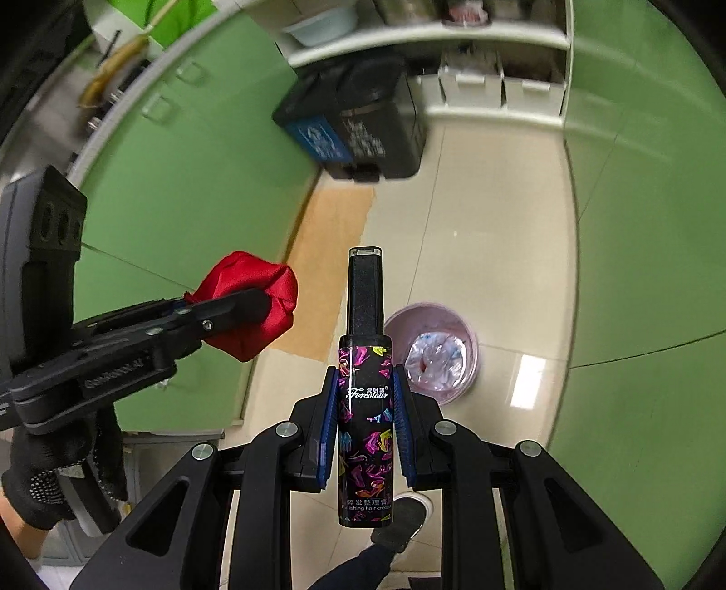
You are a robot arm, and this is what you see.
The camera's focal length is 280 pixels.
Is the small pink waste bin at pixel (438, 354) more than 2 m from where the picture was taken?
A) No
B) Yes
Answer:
A)
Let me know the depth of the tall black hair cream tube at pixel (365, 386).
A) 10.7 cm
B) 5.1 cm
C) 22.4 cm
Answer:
A)
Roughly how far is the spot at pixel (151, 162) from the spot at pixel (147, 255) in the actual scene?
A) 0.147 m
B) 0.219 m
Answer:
B)
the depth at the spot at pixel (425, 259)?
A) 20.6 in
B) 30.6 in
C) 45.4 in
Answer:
B)
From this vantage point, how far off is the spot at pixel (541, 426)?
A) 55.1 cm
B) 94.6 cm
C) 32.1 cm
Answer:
A)
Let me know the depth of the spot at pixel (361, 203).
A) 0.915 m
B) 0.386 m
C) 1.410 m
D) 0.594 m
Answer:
A)
